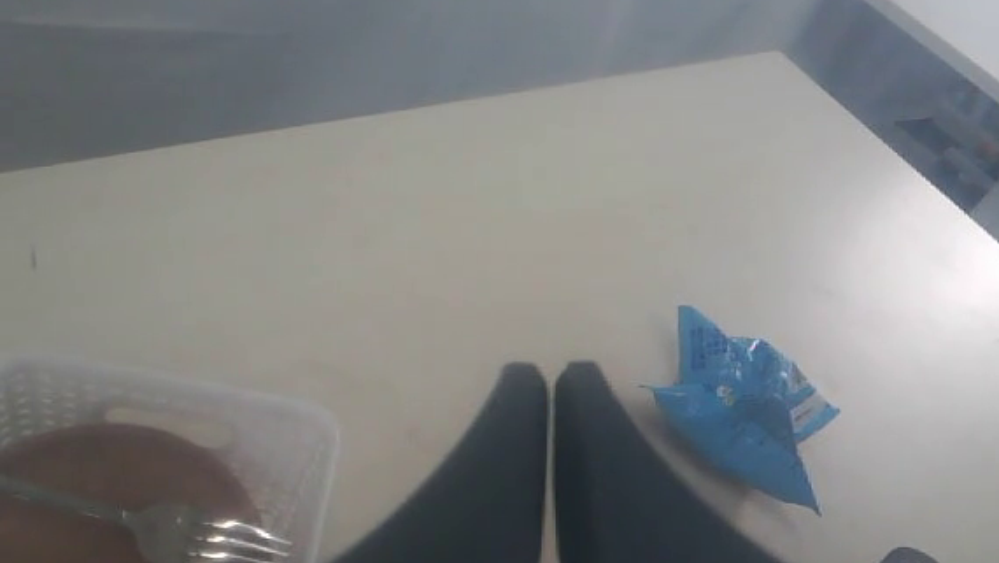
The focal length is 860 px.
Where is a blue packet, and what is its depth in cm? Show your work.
Location: (742, 404)
Opposite edges: (720, 467), (778, 351)
Span in pixels = sqrt((778 - 720)^2 + (467 - 351)^2) = 130 px
Physical span ≈ 8.4 cm
Distance = focal length * physical span / span in pixels = 860 * 8.4 / 130 = 55.6 cm
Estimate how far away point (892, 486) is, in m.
0.602
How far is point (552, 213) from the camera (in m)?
0.682
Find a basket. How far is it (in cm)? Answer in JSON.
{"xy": [277, 442], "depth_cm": 39.8}
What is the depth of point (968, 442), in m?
0.659
